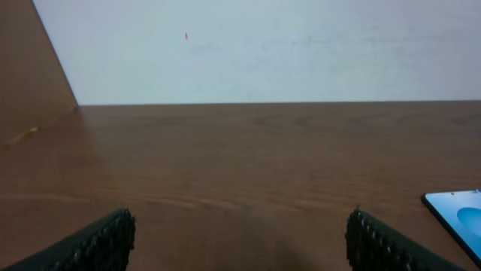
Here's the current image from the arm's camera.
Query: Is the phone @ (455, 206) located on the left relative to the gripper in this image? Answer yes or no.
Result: No.
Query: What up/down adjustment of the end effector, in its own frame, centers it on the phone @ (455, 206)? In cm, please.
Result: Go 13.2 centimetres down.
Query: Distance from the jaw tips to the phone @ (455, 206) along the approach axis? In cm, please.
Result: 15.4 centimetres from the fingertips.
